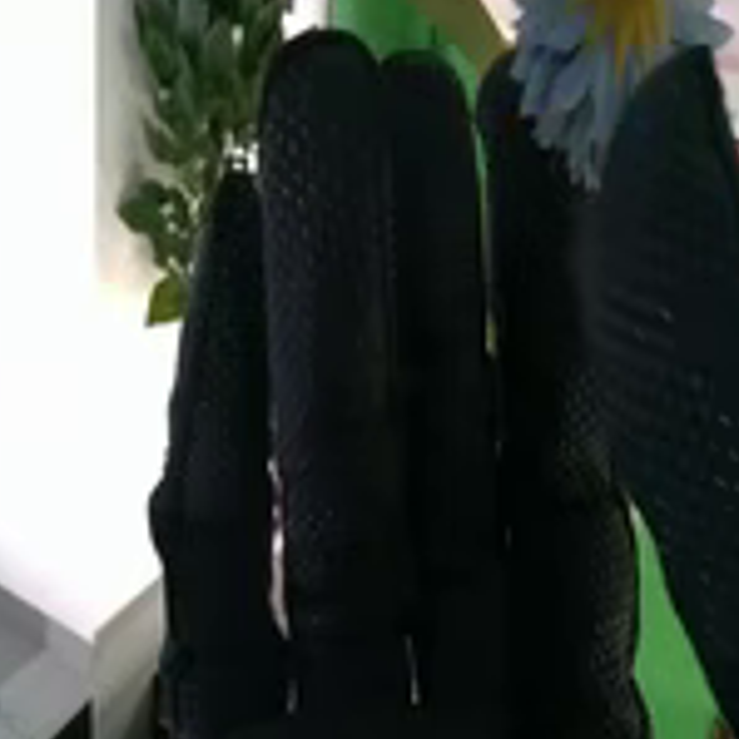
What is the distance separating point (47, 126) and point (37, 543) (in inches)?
40.59

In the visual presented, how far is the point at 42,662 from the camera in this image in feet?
8.724

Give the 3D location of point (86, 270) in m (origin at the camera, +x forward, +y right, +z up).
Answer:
(2.333, -1.132, 0.221)

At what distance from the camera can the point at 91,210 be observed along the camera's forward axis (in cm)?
229.5

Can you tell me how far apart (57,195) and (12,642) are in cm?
127.0

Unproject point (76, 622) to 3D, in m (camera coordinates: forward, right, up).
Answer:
(2.568, -1.322, -0.647)

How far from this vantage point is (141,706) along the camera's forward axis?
2877mm

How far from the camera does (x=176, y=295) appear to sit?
259.0cm

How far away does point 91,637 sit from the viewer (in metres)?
2.570

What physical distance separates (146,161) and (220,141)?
0.323 m

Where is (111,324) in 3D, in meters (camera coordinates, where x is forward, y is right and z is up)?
(2.451, -1.090, 0.103)

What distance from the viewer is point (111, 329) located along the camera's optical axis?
8.049ft

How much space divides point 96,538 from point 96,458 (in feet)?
0.713

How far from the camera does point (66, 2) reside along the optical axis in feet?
7.257

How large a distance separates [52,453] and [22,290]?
401 millimetres

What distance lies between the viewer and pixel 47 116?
228.7 centimetres

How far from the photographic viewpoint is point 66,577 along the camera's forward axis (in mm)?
2548
